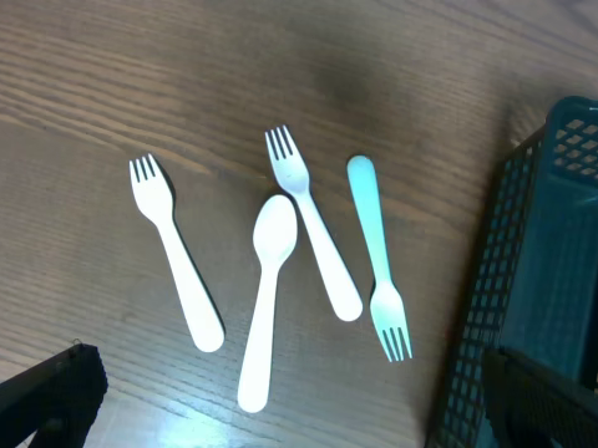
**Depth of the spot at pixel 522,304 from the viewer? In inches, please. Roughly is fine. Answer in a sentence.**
The z-distance from the camera to the spot at pixel 522,304 is 13in.

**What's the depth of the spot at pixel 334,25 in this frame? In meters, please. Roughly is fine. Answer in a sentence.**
From where the picture was taken, the spot at pixel 334,25 is about 0.35m away.

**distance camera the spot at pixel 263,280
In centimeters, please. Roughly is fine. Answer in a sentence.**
The spot at pixel 263,280 is at a depth of 31cm.

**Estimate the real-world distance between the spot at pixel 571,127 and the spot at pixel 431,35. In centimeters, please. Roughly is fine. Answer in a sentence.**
From the spot at pixel 571,127 to the spot at pixel 431,35 it is 14cm.

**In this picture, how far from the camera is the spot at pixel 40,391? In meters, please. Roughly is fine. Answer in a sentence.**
The spot at pixel 40,391 appears at a camera distance of 0.07m.

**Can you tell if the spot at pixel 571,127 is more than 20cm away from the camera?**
yes

